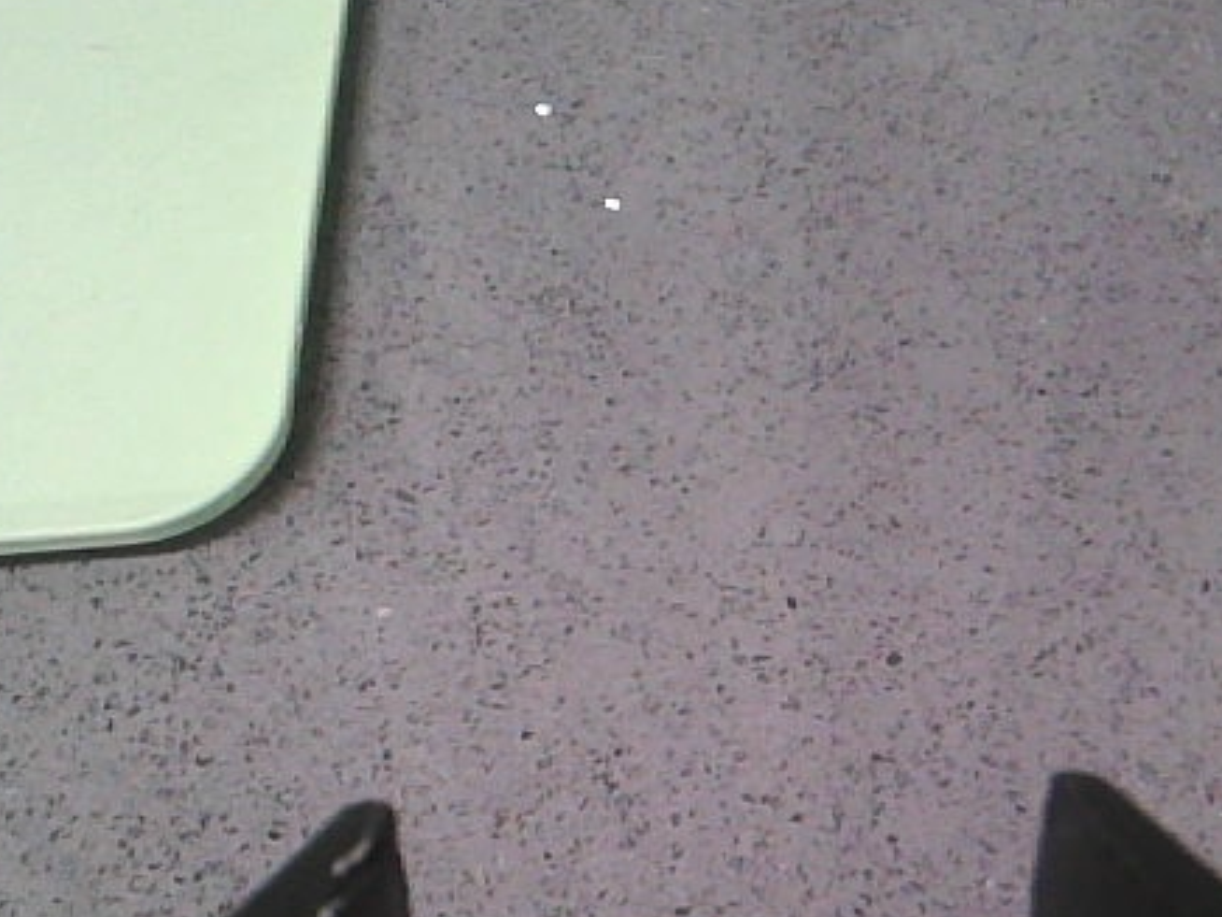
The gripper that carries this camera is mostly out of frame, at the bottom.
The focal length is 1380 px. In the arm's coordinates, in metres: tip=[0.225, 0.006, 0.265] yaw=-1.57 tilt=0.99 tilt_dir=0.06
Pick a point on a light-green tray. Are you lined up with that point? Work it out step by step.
Light-green tray: at (82, 96)
Where the gripper would land if lowered vertically: below the picture
Error right in the picture ≈ -0.213 m
Error up in the picture ≈ 0.317 m
Picture right, in the arm's axes = (cos(yaw), sin(yaw)) = (cos(-1.57), sin(-1.57)) = (0.001, -1.000)
Picture up, in the arm's axes = (-sin(yaw), cos(yaw)) = (1.000, 0.001)
Move = error right · picture right + error up · picture up = -0.213 · (0.001, -1.000) + 0.317 · (1.000, 0.001) = (0.317, 0.213) m
Goal = tip + move = (0.225, 0.006) + (0.317, 0.213) = (0.542, 0.219) m
Length of the move = √(0.317² + 0.213²) = 0.382 m
Lined up (within 0.02 m)? 0.382 ≥ 0.02, so no
